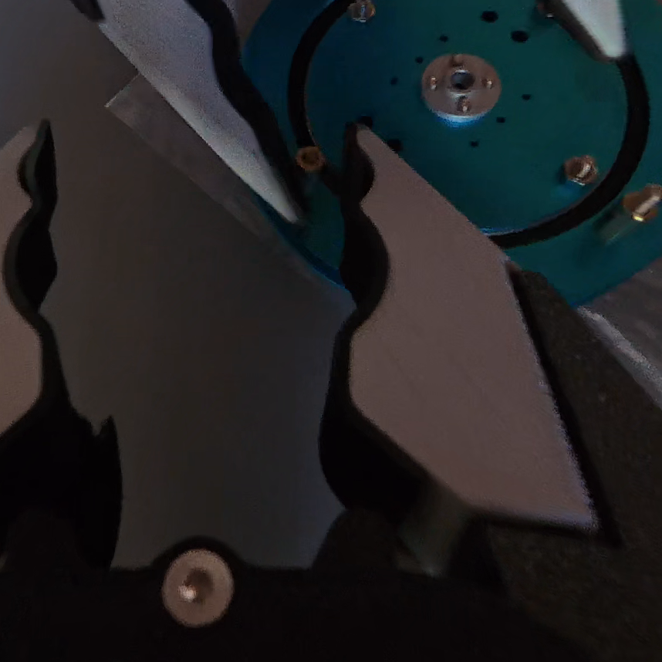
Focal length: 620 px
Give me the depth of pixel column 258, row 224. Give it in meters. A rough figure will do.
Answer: approximately 0.18 meters
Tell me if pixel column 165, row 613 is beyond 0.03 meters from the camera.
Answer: yes
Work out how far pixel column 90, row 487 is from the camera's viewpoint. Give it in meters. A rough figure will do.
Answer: approximately 0.17 meters
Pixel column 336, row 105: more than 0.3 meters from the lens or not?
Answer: no
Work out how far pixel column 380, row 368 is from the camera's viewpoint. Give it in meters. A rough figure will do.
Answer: approximately 0.08 meters
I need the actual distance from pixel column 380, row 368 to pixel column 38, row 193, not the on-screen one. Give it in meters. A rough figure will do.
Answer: approximately 0.07 meters
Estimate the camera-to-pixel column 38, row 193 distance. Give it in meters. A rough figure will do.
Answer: approximately 0.10 meters
